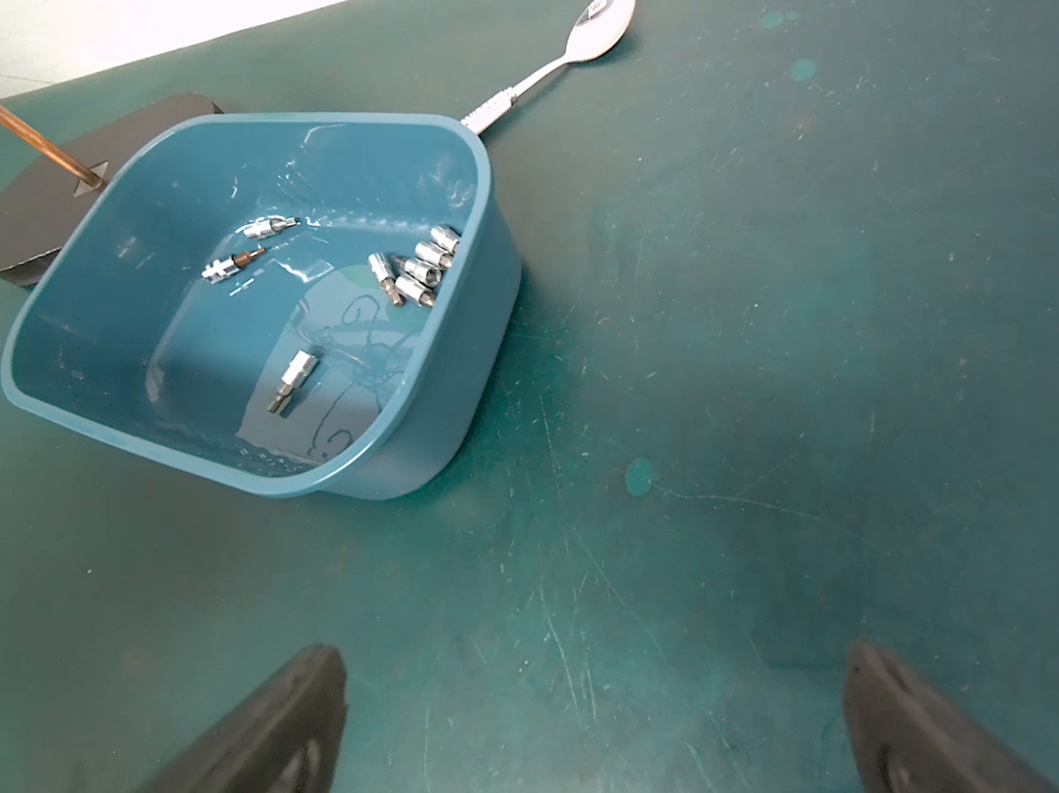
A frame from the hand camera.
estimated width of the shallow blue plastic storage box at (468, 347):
0.17 meters
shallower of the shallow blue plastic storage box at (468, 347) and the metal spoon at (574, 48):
the shallow blue plastic storage box
